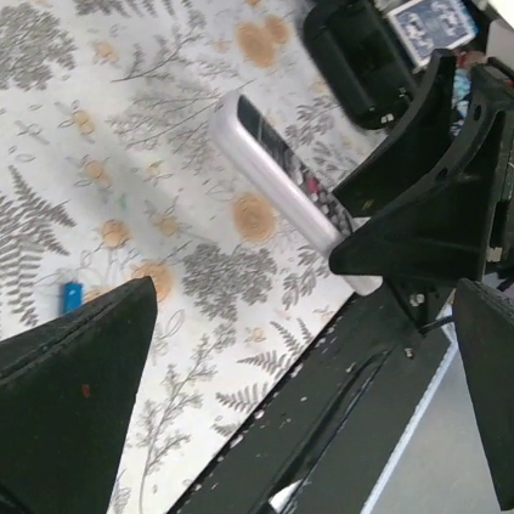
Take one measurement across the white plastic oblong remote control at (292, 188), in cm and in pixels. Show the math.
Actual size ≈ 9.3 cm
Opposite edges: (217, 106), (339, 240)
Size in the image = √((339 - 217)² + (240 - 106)²) = 181 px
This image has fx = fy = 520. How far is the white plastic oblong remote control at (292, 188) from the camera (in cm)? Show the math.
Distance from the camera = focal length × actual size / size in the image = 520 × 9.3 / 181 = 26.7 cm
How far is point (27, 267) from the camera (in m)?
0.293
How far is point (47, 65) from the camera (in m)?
0.336
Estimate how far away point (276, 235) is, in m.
0.430
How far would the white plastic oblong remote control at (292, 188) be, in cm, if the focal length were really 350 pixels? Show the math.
Distance from the camera = focal length × actual size / size in the image = 350 × 9.3 / 181 = 18.0 cm
